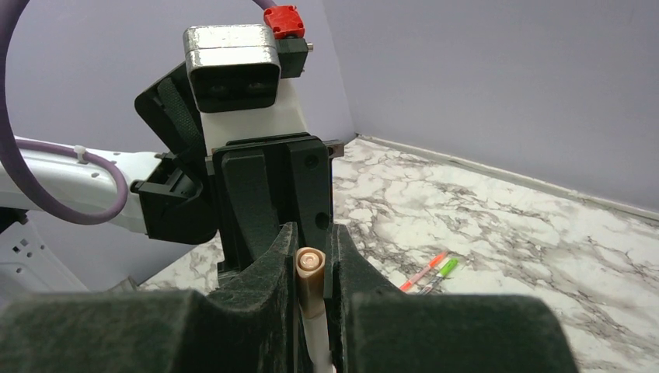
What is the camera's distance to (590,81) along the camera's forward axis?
1.782 ft

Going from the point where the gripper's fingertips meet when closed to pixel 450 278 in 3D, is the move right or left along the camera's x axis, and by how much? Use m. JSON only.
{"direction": "right", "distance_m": 0.205}

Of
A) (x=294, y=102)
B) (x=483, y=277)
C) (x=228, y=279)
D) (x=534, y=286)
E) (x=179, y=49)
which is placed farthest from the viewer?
(x=179, y=49)

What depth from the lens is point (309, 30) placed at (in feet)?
2.889

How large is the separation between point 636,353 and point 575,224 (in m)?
0.231

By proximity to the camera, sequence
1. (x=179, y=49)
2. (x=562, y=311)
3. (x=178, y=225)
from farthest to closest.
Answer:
1. (x=179, y=49)
2. (x=562, y=311)
3. (x=178, y=225)

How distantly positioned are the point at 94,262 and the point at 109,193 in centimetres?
58.0

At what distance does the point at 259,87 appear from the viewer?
166mm

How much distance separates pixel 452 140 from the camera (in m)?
0.827

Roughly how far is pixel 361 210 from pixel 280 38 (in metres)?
0.605

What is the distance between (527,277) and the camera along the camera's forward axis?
0.530 m

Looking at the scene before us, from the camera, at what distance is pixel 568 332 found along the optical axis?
45.0cm

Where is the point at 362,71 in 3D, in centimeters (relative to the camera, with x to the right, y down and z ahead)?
(8.3, -32.2, 91.9)

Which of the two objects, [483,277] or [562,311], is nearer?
[562,311]

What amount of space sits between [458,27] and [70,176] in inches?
26.45

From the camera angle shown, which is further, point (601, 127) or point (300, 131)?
point (601, 127)

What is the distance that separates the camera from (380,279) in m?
0.084

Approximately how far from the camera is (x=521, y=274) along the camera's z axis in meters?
0.535

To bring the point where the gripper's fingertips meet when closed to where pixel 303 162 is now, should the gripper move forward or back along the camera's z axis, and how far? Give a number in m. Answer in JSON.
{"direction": "forward", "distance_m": 0.028}

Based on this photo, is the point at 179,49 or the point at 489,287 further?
the point at 179,49

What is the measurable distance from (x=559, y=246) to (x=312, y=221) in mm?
552

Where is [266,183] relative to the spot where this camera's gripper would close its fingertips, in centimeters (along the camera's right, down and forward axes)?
(-2.7, -2.1, 2.3)

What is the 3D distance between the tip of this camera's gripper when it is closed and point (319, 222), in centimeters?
3.5

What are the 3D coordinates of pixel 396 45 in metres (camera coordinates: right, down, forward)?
(0.151, -0.335, 0.785)

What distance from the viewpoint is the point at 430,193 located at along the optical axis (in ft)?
2.464

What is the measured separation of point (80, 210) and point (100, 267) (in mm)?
555

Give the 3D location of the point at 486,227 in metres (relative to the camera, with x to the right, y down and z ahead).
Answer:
(0.290, 0.072, 0.631)
